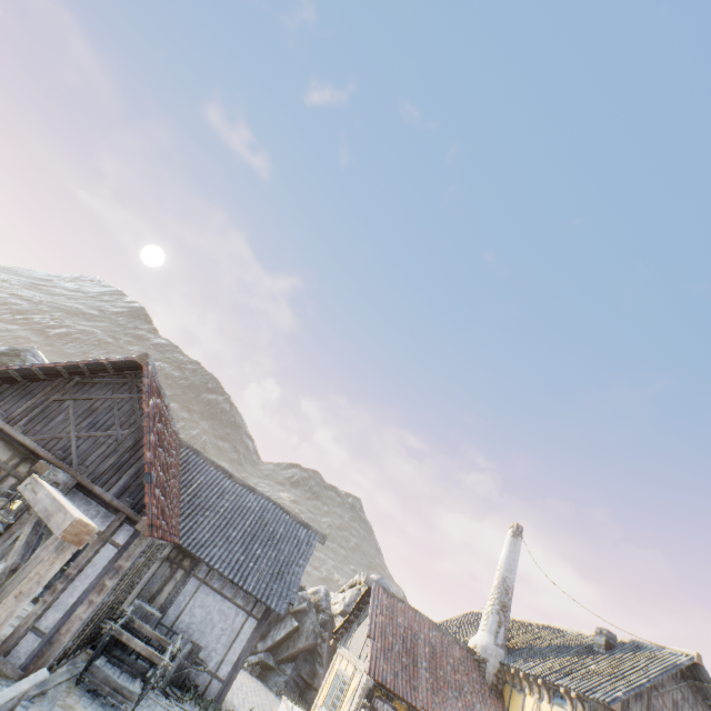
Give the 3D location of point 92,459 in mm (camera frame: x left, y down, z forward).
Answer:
(6184, 2445, 8367)

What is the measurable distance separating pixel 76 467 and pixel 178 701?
24.4 ft

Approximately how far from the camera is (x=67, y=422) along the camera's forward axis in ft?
28.1

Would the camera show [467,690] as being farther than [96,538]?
Yes

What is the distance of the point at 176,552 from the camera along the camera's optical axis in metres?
12.5

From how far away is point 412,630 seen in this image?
49.5 ft

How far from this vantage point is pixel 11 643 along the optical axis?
6.76 m

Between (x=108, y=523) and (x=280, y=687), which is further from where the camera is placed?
(x=280, y=687)

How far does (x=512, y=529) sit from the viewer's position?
762 inches

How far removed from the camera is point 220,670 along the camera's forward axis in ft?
37.5

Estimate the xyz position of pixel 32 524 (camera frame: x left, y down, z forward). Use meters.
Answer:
(3.19, 1.67, 3.51)

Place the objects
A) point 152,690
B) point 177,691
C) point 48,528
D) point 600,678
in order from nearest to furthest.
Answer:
1. point 48,528
2. point 152,690
3. point 177,691
4. point 600,678

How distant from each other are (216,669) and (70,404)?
957 cm

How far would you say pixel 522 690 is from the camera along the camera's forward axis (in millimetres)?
14367

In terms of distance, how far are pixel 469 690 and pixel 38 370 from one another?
1880cm

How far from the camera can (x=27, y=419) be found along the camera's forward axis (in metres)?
8.32

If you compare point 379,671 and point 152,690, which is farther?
point 379,671

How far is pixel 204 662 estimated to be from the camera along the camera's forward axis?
11.0 m

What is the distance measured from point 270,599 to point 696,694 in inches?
608

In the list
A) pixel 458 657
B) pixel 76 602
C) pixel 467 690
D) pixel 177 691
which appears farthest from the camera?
pixel 458 657

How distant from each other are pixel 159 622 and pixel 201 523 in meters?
2.95

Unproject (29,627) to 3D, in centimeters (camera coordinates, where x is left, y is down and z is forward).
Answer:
(637, 531, 695)

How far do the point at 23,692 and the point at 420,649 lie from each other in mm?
14320
